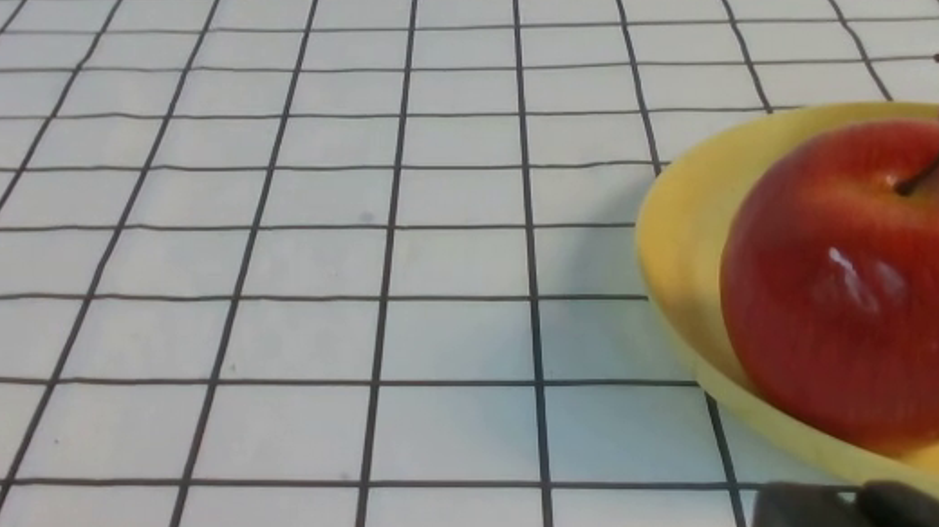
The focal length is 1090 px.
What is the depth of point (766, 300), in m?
0.27
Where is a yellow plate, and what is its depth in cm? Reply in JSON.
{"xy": [696, 197], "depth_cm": 36.6}
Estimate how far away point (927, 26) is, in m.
0.48
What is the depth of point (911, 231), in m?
0.24
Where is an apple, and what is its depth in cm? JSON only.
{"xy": [860, 284], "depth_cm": 24.7}
